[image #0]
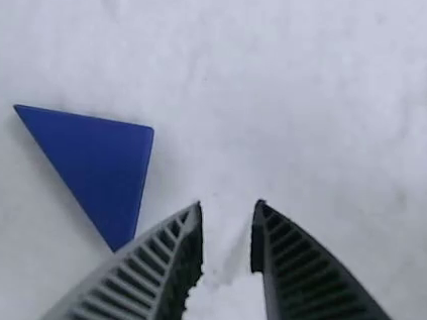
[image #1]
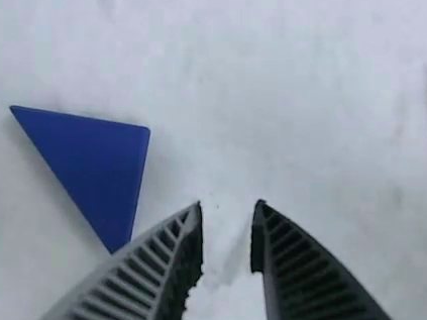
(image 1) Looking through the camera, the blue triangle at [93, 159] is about 14.9 cm away.
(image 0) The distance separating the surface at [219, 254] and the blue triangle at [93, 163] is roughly 5.2 cm.
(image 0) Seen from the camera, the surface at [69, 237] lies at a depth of 15.6 cm.
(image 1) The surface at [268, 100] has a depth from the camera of 15.7 cm.
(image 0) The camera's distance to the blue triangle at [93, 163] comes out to 14.9 cm.
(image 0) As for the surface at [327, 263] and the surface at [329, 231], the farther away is the surface at [329, 231].
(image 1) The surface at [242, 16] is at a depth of 15.8 cm.
